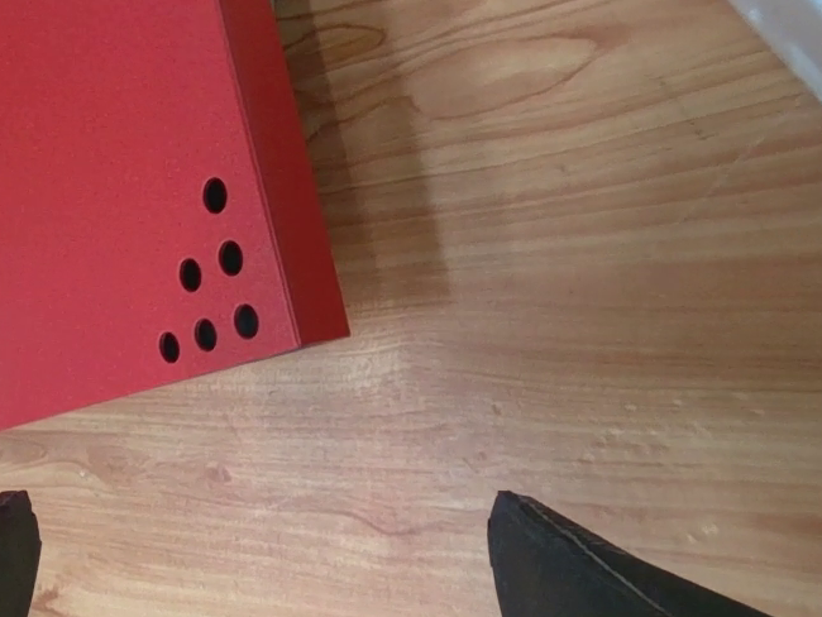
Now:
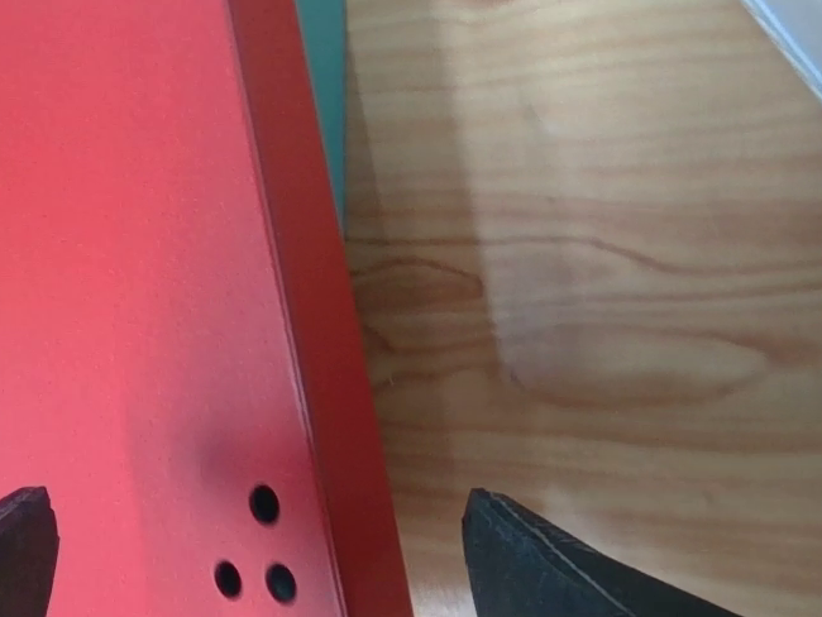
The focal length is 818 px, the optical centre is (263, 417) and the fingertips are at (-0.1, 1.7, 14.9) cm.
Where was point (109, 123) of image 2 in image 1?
out of view
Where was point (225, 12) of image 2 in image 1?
out of view
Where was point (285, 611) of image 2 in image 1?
[235, 280]
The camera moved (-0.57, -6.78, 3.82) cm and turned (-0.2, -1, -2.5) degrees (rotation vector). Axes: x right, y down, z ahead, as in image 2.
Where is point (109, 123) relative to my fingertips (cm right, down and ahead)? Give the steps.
Same point in image 1: out of view, so can't triangulate
Estimated depth ≈ 16.0 cm
Right of the camera = (x - centre x) × depth / focal length = (109 - 263) × 16.0 / 818 = -3.0 cm
Down from the camera = (y - centre y) × depth / focal length = (123 - 417) × 16.0 / 818 = -5.8 cm
Offset = (right, down, depth) - fingertips = (-3.0, -5.8, 16.0) - (-0.1, 1.7, 14.9) = (-2.9, -7.5, 1.1) cm
Would closing now pinch that exact spot? no
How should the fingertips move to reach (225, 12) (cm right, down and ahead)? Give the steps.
Same point in image 1: out of view, so can't triangulate
Estimated depth ≈ 13.4 cm
Right of the camera = (x - centre x) × depth / focal length = (225 - 263) × 13.4 / 818 = -0.6 cm
Down from the camera = (y - centre y) × depth / focal length = (12 - 417) × 13.4 / 818 = -6.6 cm
Offset = (right, down, depth) - fingertips = (-0.6, -6.6, 13.4) - (-0.1, 1.7, 14.9) = (-0.5, -8.3, -1.5) cm
Would closing now pinch that exact spot? no
